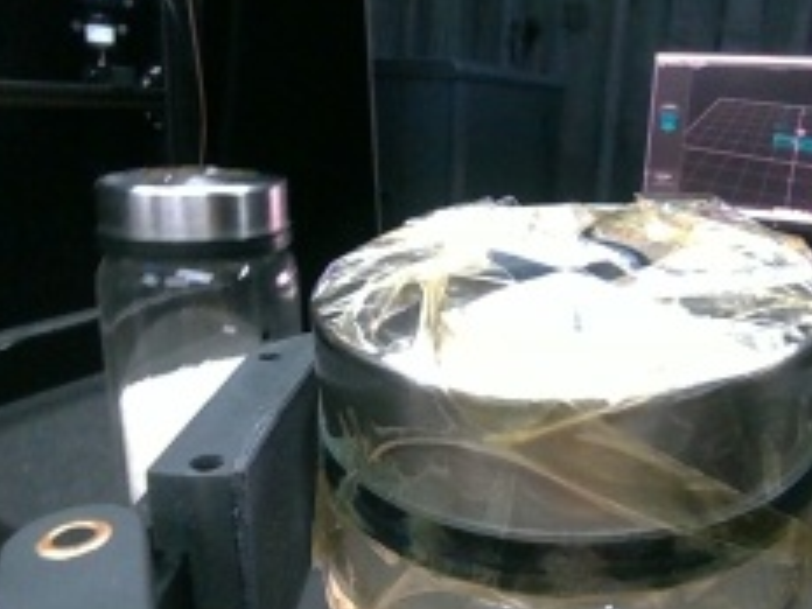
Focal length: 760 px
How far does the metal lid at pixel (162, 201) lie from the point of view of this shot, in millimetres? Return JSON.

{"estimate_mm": 194}

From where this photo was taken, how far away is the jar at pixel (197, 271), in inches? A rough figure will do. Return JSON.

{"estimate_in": 8}

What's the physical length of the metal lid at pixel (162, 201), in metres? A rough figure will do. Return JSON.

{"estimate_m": 0.05}

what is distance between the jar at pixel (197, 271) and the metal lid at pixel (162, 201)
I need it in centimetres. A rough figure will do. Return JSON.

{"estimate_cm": 2}

